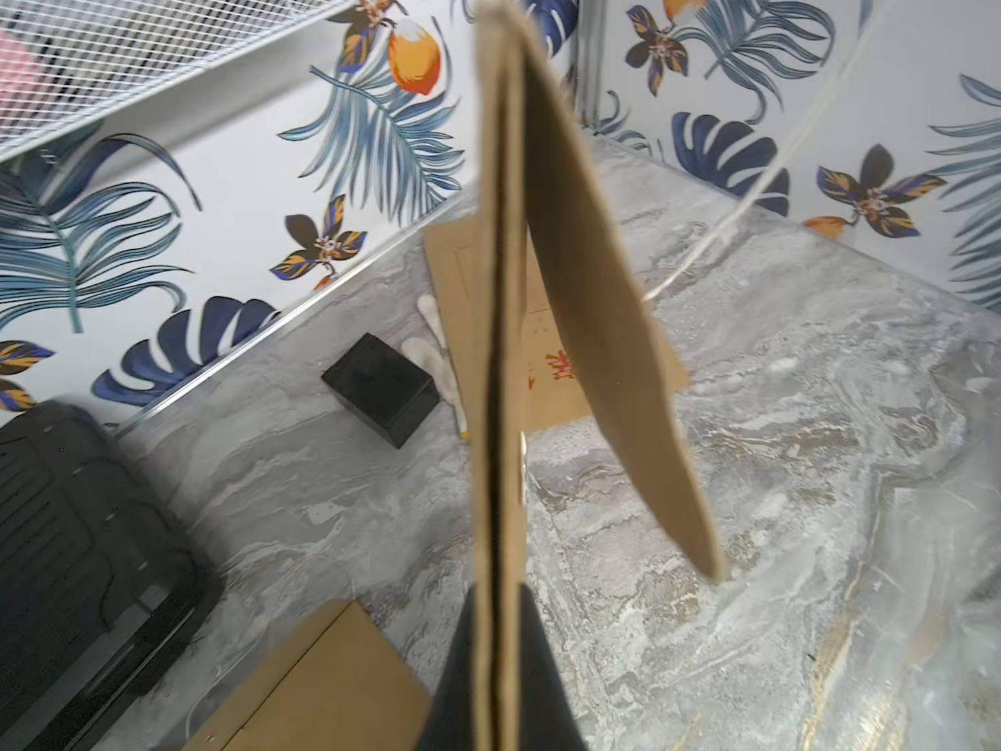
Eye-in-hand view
- distance camera to the small black box: 18in
- the small black box width: 3in
- length estimate for the small black box: 4in
